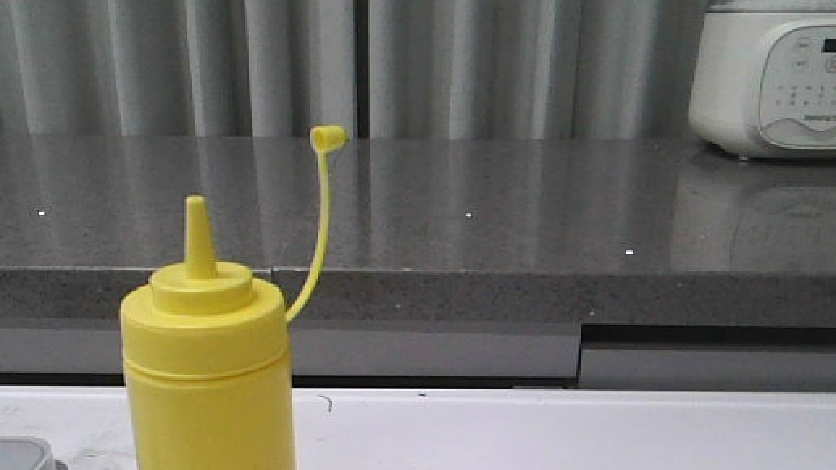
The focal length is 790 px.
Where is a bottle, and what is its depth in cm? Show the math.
Position in the image: (204, 330)
Edge pixels: (137, 442), (293, 434)
Size in the image = √((293 − 137)² + (442 − 434)²) = 156 px
True size ≈ 5.9 cm
Depth = focal length × true size ÷ size in the image = 790 × 5.9 ÷ 156 = 29.9 cm
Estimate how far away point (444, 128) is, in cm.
112.8
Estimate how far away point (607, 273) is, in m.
0.55
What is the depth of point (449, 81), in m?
1.10
